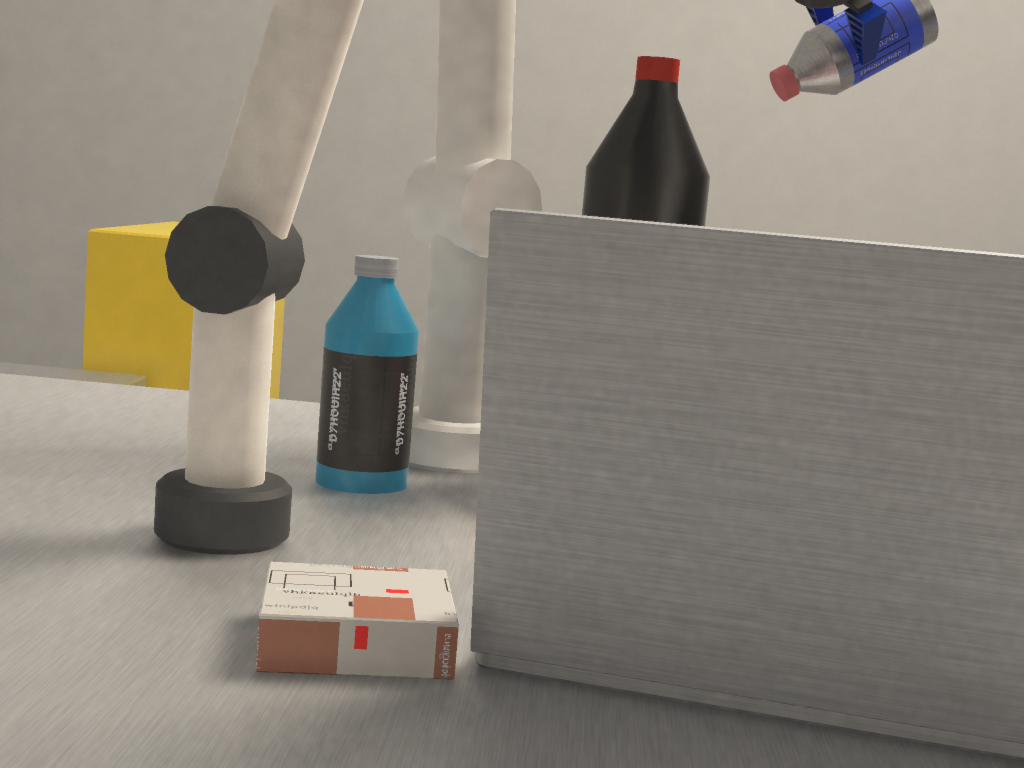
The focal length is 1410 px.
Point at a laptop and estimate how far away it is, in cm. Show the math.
Location: (756, 474)
Edge pixels: (736, 711), (779, 233)
Apparent size = √((779 − 736)² + (711 − 233)²) = 480 px
True size ≈ 20.9 cm
Depth = focal length × true size / apparent size = 1410 × 20.9 / 480 = 61.4 cm
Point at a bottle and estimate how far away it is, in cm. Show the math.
Location: (368, 385)
Edge pixels: (360, 492), (376, 256)
Apparent size = √((376 − 360)² + (492 − 256)²) = 237 px
True size ≈ 16.0 cm
Depth = focal length × true size / apparent size = 1410 × 16.0 / 237 = 95.2 cm
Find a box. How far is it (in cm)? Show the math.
Location: (357, 621)
Edge pixels: (259, 616), (458, 626)
Apparent size = √((458 − 259)² + (626 − 616)²) = 199 px
True size ≈ 8.6 cm
Depth = focal length × true size / apparent size = 1410 × 8.6 / 199 = 60.9 cm
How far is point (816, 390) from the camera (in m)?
0.57
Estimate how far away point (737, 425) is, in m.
0.58
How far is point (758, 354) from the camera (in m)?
0.57
